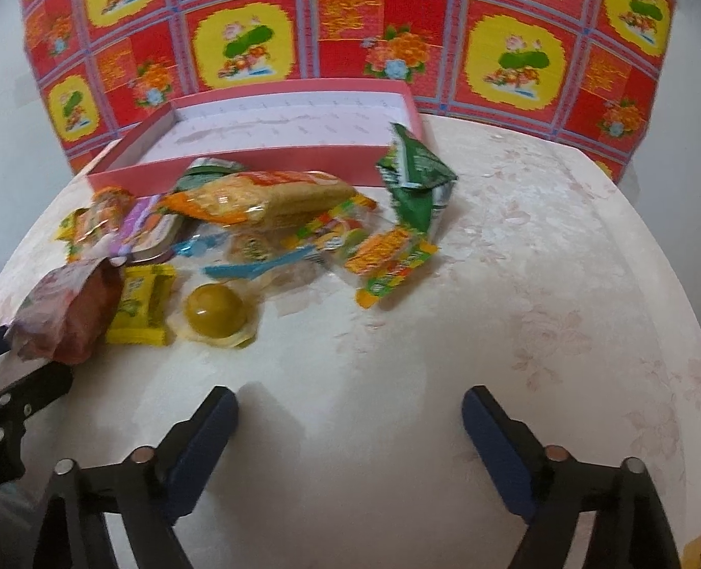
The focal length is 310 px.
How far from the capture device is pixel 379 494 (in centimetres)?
9.7

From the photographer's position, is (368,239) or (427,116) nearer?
(368,239)

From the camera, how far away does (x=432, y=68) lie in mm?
271

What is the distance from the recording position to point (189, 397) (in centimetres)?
11.9

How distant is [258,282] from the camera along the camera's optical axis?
151mm

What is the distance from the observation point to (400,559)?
8.1 centimetres

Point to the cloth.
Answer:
[351, 28]

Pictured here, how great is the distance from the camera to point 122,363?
0.413 ft

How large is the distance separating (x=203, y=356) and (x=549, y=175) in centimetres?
29.9

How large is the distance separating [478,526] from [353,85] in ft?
1.235

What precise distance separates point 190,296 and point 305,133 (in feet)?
0.654

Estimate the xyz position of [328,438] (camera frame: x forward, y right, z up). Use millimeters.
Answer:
(111, -9, -59)

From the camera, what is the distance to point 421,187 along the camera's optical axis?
14.4 cm

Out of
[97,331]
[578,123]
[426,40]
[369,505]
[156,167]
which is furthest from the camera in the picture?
[578,123]

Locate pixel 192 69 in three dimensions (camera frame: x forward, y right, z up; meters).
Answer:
(0.272, -0.185, 0.259)

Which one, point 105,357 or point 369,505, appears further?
point 105,357

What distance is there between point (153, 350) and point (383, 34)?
33.9 cm

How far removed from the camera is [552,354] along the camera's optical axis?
0.427 feet

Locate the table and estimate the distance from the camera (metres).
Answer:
(529, 276), 0.160 metres
